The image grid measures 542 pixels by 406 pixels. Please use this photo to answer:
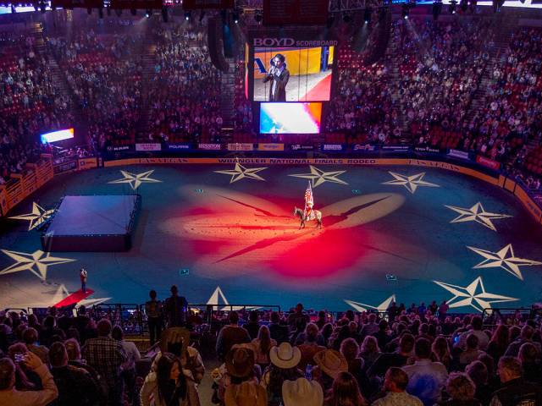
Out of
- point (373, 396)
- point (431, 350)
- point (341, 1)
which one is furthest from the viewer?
point (341, 1)

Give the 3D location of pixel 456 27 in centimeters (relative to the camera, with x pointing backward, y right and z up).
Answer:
(-4225, 1448, 1375)

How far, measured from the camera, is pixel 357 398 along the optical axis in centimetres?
567

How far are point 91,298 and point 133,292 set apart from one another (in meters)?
1.47

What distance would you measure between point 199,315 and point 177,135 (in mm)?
21890

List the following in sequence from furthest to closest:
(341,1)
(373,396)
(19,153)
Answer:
(19,153)
(341,1)
(373,396)

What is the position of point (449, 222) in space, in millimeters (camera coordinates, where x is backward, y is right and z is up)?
(-26406, 8718, -932)

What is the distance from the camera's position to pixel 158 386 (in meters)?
6.01

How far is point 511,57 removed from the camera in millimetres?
37631

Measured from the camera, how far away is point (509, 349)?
29.5 feet

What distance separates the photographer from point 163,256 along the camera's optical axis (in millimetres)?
22801

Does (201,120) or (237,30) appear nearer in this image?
(237,30)

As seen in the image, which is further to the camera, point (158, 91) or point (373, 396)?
point (158, 91)

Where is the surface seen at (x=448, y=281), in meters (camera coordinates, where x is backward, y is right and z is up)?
(-21.31, 7.00, -3.09)

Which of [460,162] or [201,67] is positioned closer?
[460,162]

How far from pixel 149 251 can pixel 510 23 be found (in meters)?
33.0

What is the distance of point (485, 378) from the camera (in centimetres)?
688

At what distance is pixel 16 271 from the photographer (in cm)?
2155

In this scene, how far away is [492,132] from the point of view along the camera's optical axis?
1309 inches

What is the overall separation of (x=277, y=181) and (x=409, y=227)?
873 cm

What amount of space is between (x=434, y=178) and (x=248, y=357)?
28.1 meters

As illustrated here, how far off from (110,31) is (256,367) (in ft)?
140

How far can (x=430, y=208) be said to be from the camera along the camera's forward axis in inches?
1101
